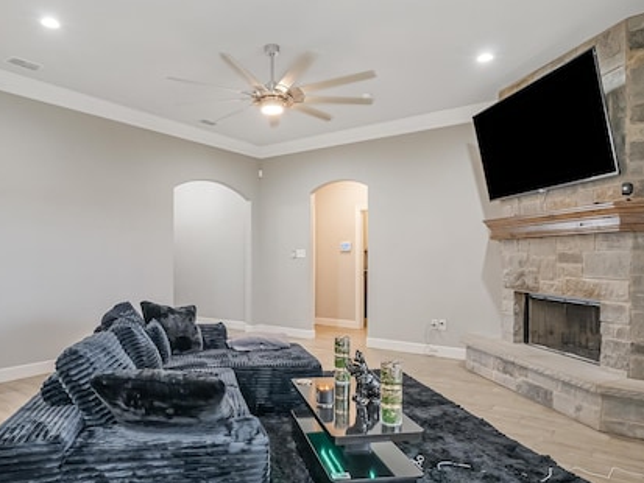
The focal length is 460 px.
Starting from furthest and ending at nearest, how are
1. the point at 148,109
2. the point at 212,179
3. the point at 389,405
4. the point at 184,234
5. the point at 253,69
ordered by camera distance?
the point at 184,234
the point at 212,179
the point at 148,109
the point at 253,69
the point at 389,405

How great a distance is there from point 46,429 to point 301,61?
11.3 feet

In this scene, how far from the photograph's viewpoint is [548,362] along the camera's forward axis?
4.15 m

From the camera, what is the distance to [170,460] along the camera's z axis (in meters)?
1.66

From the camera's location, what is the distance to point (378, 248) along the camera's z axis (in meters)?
6.36

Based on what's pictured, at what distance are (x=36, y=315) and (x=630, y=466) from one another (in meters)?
5.06

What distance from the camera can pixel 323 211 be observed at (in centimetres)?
832

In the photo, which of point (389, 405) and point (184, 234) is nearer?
point (389, 405)

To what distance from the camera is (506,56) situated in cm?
433

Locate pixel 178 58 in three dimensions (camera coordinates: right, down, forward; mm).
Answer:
(-1281, -1621, 4033)

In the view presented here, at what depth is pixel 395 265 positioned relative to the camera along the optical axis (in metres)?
6.22

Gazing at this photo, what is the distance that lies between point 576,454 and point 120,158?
5.20m

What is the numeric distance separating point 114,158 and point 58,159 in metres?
0.68

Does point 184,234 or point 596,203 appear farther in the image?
point 184,234

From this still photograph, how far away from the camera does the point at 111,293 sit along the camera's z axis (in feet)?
17.1

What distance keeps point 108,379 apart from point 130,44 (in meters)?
3.08

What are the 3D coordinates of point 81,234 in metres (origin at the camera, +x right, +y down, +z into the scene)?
(-2.67, -0.08, 4.91)

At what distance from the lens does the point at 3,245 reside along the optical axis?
4.24 meters

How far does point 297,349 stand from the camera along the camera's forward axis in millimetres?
4021

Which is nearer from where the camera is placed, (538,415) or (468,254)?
(538,415)

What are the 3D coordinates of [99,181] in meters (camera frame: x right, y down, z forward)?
(-2.57, -0.69, 5.12)

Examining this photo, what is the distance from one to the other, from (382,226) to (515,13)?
10.5 feet

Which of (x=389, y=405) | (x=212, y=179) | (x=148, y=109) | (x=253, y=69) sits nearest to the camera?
(x=389, y=405)
